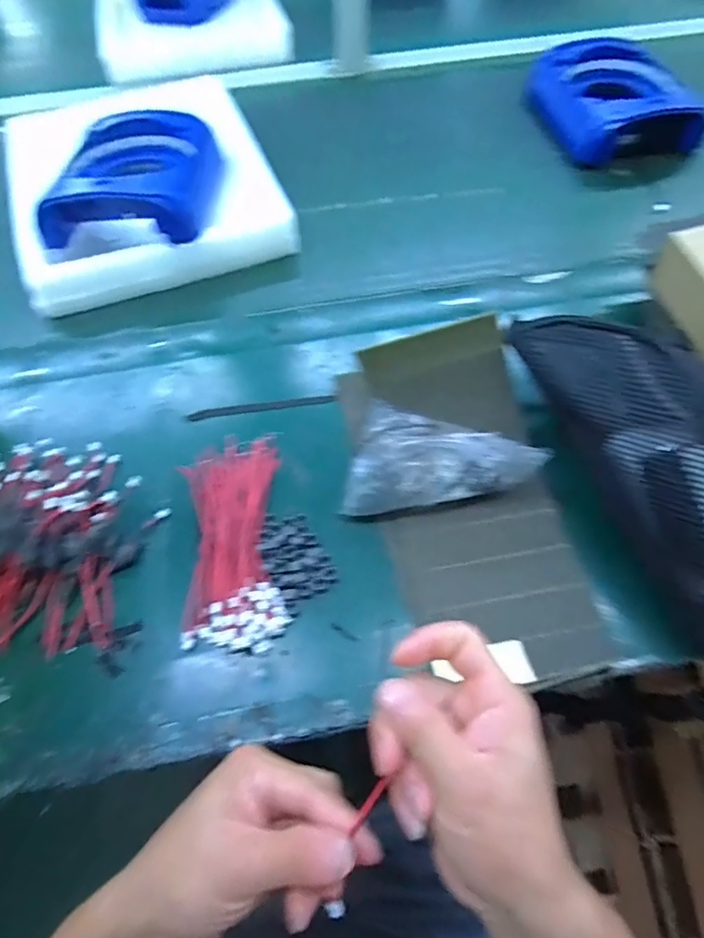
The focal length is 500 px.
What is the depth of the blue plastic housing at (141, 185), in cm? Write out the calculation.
Opposite edges: (46, 193), (216, 192)
Real span ≈ 20.0 cm
Apparent span = √((216 − 46)² + (193 − 192)²) = 170 px
Depth = focal length × real span ÷ apparent span = 500 × 20.0 ÷ 170 = 58.8 cm
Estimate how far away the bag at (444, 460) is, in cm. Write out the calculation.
Opposite edges: (365, 421), (542, 468)
Real span ≈ 14.1 cm
Apparent span = √((542 − 365)² + (468 − 421)²) = 183 px
Depth = focal length × real span ÷ apparent span = 500 × 14.1 ÷ 183 = 38.5 cm
